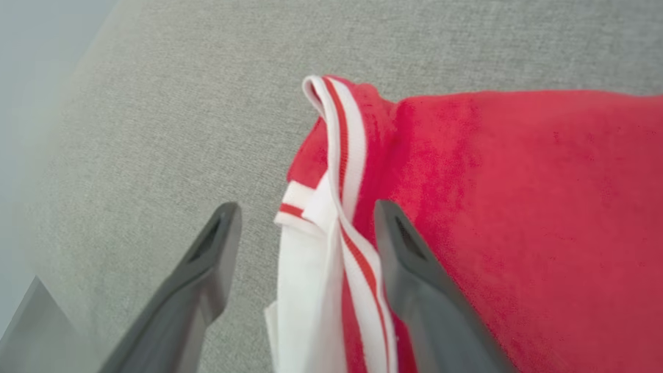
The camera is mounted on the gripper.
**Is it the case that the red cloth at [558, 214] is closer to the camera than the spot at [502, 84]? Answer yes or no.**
Yes

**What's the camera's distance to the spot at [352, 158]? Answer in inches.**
5.1

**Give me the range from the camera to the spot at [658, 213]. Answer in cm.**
11.8

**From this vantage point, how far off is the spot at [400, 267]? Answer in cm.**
8.5

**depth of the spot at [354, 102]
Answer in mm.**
133

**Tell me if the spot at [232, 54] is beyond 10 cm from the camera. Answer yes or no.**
Yes

